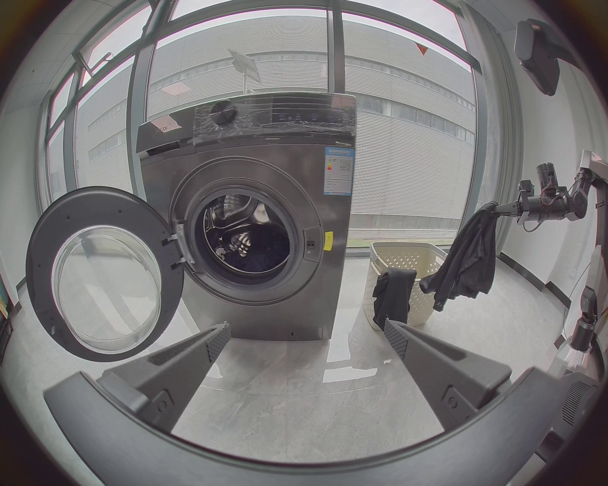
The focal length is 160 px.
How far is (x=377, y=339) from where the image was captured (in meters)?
0.63

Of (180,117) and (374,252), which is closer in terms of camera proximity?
(180,117)

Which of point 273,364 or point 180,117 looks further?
point 273,364

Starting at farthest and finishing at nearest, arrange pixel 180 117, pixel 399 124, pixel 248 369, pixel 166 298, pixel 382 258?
pixel 399 124 → pixel 382 258 → pixel 248 369 → pixel 166 298 → pixel 180 117

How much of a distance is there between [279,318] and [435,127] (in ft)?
5.72

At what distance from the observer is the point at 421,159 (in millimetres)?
1063

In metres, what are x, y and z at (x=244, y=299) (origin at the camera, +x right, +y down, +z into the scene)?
(-0.203, 0.193, 0.524)

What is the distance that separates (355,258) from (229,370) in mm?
1110

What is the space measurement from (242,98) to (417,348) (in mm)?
472

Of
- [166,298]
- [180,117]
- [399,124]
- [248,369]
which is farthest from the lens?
[399,124]

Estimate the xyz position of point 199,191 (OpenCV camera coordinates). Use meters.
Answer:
(-0.271, -0.133, 0.370)

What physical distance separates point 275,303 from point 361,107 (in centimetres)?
132.4

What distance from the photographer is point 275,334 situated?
0.60m

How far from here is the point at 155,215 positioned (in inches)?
13.04

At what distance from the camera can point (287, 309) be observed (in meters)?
0.54

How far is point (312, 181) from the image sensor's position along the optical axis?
0.36 meters

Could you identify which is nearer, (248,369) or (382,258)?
(248,369)

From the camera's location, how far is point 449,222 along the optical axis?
51.85 inches

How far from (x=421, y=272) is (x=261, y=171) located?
909mm

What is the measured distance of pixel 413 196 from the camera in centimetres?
119.5

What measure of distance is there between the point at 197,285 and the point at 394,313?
2.279 feet

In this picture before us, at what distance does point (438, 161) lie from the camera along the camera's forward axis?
1063 mm

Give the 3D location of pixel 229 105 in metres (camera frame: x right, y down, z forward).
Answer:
(-0.166, -0.306, 0.277)
